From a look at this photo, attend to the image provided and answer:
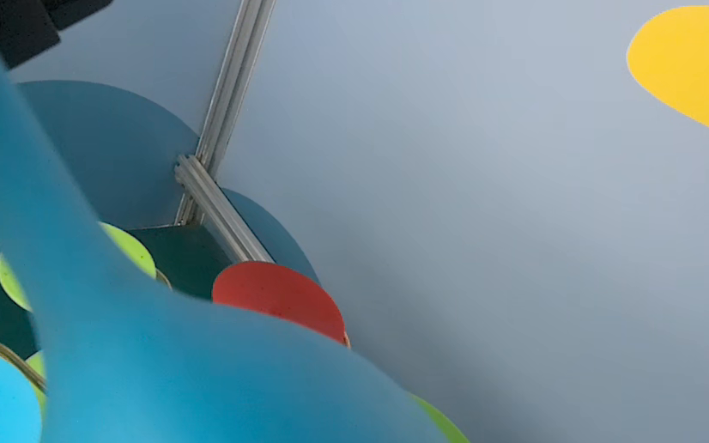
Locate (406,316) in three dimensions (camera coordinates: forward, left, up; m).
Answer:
(0.686, -0.055, -0.100)

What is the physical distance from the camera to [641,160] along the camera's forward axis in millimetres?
509

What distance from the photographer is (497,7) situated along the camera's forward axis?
0.585 metres

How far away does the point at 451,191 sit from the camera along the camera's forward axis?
634 mm

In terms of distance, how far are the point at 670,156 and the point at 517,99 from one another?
13.9 centimetres

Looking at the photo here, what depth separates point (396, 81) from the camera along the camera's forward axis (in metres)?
0.673

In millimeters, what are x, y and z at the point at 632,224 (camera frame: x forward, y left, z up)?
(517, -223, -2)

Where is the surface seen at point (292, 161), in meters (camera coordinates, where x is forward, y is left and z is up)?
(0.810, 0.092, 0.080)

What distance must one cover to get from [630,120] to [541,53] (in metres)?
0.098

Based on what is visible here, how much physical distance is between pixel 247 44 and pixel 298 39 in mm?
94

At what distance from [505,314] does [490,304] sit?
1.8 centimetres

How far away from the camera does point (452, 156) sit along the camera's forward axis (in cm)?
63.1

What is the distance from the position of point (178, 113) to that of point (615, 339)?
2.093 ft

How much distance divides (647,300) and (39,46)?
19.78 inches

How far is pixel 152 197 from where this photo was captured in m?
0.899

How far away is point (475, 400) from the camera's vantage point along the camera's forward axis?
24.91 inches

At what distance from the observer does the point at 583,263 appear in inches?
21.53

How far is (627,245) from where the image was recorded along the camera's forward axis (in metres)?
0.521
